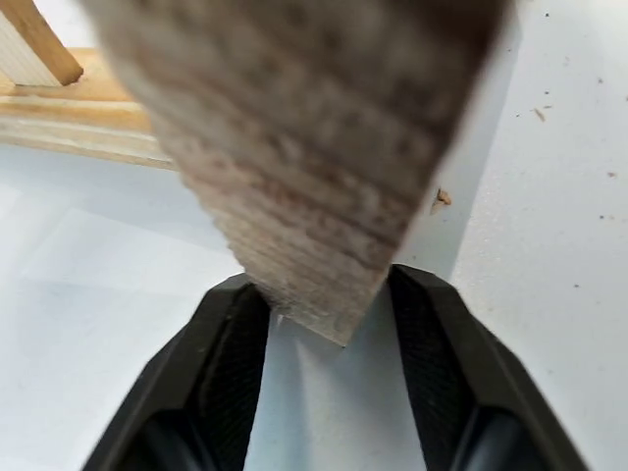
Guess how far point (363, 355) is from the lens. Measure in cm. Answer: It's about 9.3cm away.
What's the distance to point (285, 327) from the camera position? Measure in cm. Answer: Maybe 9.8cm.
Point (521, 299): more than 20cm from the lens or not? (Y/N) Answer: N
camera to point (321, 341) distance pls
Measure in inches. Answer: About 3.8in from the camera.
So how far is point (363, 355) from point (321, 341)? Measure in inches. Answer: Around 0.5in.
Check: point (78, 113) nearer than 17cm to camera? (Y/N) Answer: Y
